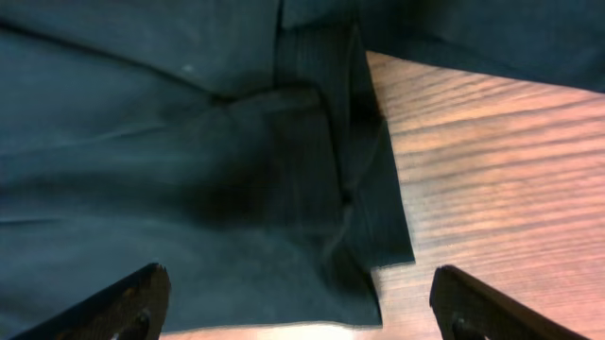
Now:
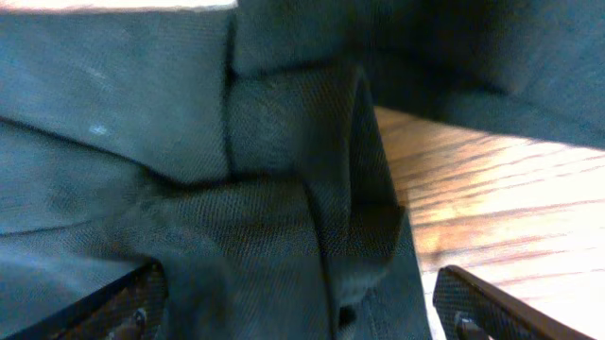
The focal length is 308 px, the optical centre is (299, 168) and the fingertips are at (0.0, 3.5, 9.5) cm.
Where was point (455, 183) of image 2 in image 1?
[418, 103]
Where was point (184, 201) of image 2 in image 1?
[244, 101]
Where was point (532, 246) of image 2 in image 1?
[469, 147]
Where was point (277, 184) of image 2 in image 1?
[303, 87]
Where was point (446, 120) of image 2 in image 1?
[410, 59]
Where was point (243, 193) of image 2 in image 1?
[281, 92]
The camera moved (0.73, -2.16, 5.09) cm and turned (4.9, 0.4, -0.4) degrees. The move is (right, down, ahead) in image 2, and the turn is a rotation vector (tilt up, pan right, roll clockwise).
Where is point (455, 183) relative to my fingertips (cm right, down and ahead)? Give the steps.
Match in image 1: (418, 103)
Lens distortion: small
With the camera's turn undone = (418, 103) rotated by (-4.9, -0.4, 0.4) degrees = (414, 131)
Parallax in y = 131 - 183 = -52 px
Pixels from centre = 131 - 168 = -37 px
Depth = (focal length * move down - pixels from centre * move ahead) / parallax = (308 * (-2.16) - (-37) * 5.09) / (-52) = (-665.28 - (-188.33)) / (-52) = -476.95 / (-52) = 9.2 cm
Right of the camera = (x - centre x) * depth / focal length = (455 - 299) * 9.2 / 308 = 4.7 cm
Down from the camera = (y - centre y) * depth / focal length = (183 - 168) * 9.2 / 308 = 0.4 cm
Offset = (right, down, depth) - fingertips = (4.7, 0.4, 9.2) - (0.0, 3.5, 9.5) = (4.7, -3.1, -0.3) cm
Would closing now pinch that exact spot? no
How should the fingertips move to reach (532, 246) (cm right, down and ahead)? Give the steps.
Match in image 1: (469, 147)
Lens distortion: small
With the camera's turn undone = (469, 147) rotated by (-4.9, -0.4, 0.4) degrees = (466, 175)
Parallax in y = 175 - 246 = -71 px
Pixels from centre = 175 - 168 = 7 px
Depth = (focal length * move down - pixels from centre * move ahead) / parallax = (308 * (-2.16) - 7 * 5.09) / (-71) = (-665.28 - 35.63) / (-71) = -700.91 / (-71) = 9.9 cm
Right of the camera = (x - centre x) * depth / focal length = (532 - 299) * 9.9 / 308 = 7.5 cm
Down from the camera = (y - centre y) * depth / focal length = (246 - 168) * 9.9 / 308 = 2.5 cm
Offset = (right, down, depth) - fingertips = (7.5, 2.5, 9.9) - (0.0, 3.5, 9.5) = (7.5, -1.0, 0.4) cm
Would closing now pinch that exact spot? no
